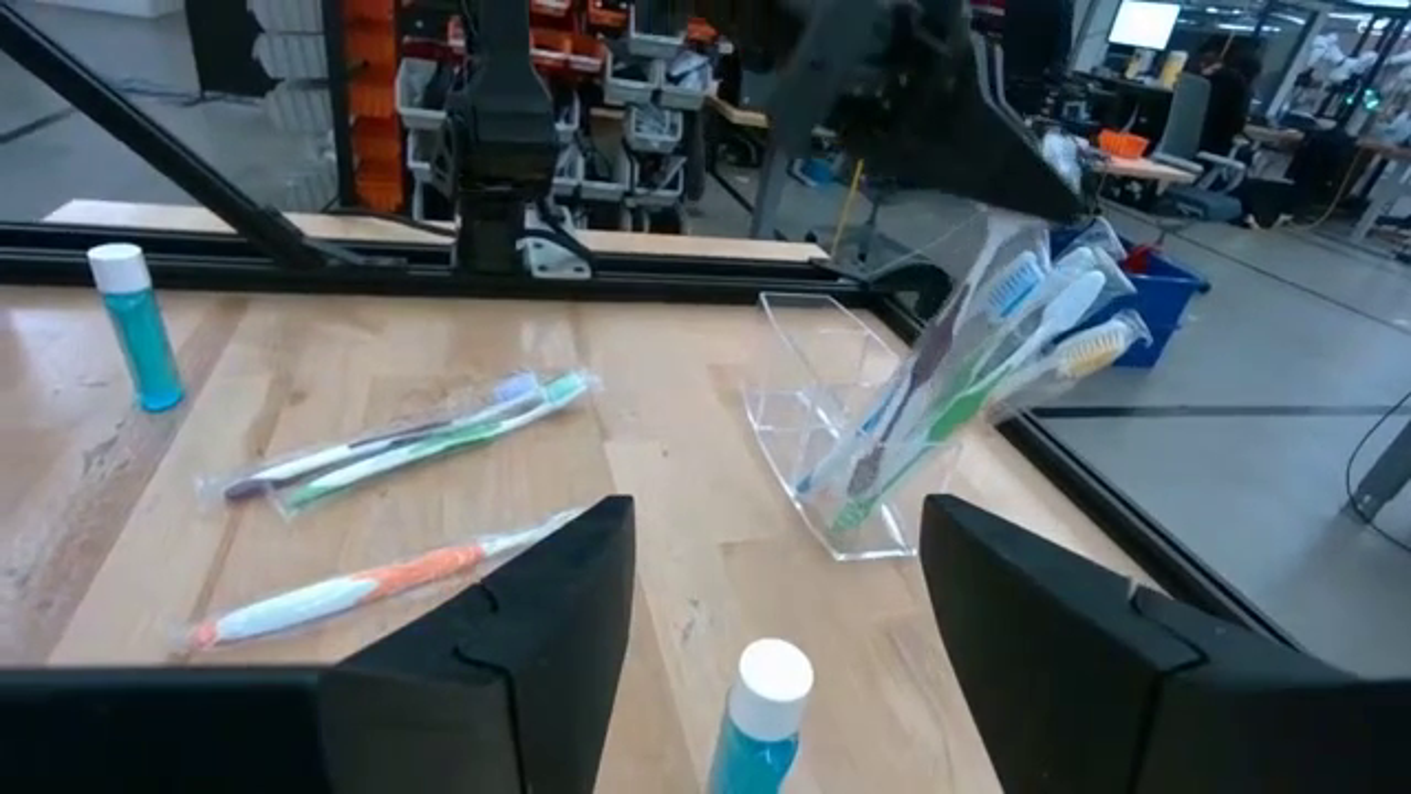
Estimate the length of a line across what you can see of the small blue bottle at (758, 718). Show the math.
True size: about 2.2 cm
Endpoints: (725, 711), (798, 727)
Size in pixels = sqrt((798 - 725)^2 + (727 - 711)^2) = 75 px
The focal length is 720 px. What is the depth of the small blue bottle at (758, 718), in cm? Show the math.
Distance from the camera = focal length * true size / size in pixels = 720 * 2.2 / 75 = 21.1 cm
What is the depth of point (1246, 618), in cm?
37.4
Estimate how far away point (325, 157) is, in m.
2.419
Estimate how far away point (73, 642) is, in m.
0.276
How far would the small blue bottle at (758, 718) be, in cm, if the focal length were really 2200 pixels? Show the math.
Distance from the camera = focal length * true size / size in pixels = 2200 * 2.2 / 75 = 64.5 cm
